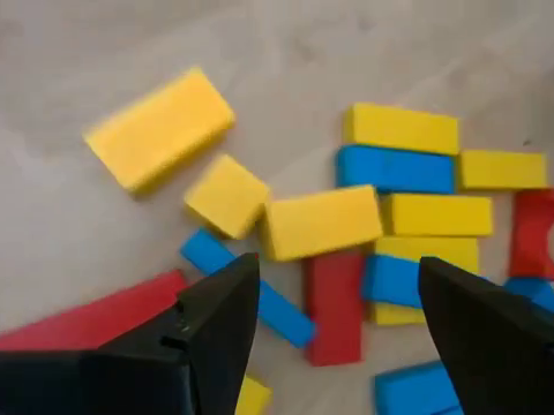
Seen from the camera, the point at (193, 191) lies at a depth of 17.3 centimeters.
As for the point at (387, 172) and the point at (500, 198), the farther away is the point at (500, 198).
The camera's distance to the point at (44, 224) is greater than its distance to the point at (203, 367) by 11.3 centimeters.
